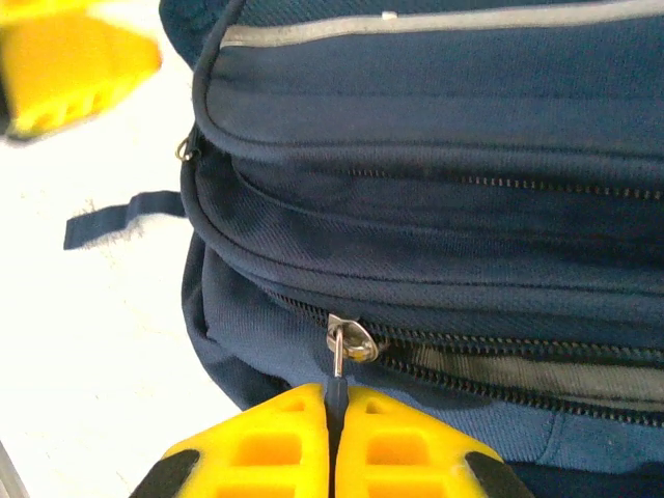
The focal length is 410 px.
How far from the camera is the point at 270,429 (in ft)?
0.23

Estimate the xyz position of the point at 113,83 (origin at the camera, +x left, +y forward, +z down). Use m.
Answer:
(0.089, 0.165, -0.069)

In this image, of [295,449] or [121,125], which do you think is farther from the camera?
[121,125]

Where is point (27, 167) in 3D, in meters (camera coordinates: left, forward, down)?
(0.251, 0.333, -0.070)

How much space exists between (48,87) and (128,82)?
1.14 inches

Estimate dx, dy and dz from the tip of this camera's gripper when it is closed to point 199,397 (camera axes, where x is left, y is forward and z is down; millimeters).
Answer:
(75, 134, 45)

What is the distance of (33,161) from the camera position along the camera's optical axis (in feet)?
1.09

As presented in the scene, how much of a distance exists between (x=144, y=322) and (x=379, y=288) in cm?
19.8

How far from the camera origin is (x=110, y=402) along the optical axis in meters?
0.24

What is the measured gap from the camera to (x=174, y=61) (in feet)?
1.07

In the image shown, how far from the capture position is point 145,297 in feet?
0.85

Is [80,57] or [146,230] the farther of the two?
[146,230]

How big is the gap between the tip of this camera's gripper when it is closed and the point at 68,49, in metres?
0.17

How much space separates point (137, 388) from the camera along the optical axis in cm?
24.0

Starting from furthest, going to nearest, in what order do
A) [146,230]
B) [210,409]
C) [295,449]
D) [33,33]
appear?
[146,230]
[210,409]
[33,33]
[295,449]

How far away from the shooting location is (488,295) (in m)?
0.10

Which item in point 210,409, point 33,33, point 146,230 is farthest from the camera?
point 146,230

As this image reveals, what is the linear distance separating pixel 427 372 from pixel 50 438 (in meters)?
0.25

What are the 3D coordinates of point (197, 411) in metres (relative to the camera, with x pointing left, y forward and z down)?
(0.074, 0.225, 0.088)

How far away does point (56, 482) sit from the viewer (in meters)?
0.23

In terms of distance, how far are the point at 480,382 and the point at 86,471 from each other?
9.21 inches

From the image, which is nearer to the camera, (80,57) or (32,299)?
(80,57)

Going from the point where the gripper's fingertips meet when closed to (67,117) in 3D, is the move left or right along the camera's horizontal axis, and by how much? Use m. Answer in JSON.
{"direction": "left", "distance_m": 0.108}

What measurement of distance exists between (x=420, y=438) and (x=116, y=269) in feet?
0.85

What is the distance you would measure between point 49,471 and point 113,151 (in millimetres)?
219

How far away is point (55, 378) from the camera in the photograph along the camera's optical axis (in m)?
0.26

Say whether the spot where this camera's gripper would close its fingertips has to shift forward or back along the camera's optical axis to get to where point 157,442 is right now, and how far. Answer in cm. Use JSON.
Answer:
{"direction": "forward", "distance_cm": 13.3}
